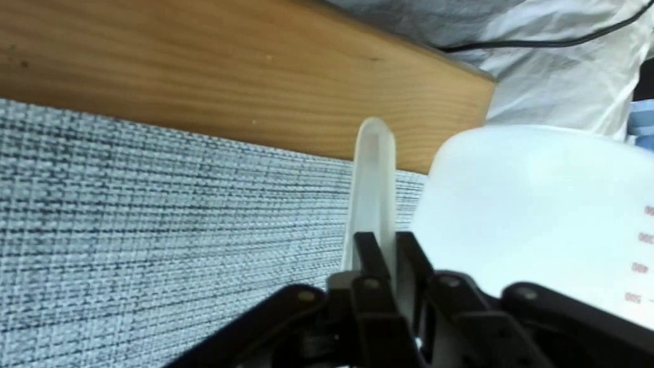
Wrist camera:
Point 282,193 has a depth from the camera of 0.199 m.
Of point 365,75 and point 435,337, the one sitting further away is point 365,75.
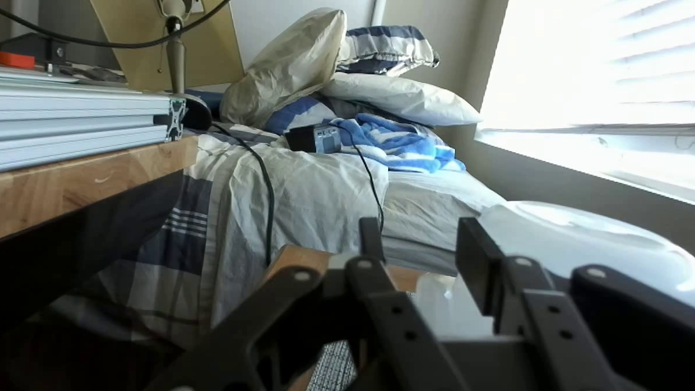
Point 275,28 has a depth from the camera of 2.179 m.
Of point 241,253 and point 177,56, the one sitting further away is point 177,56.
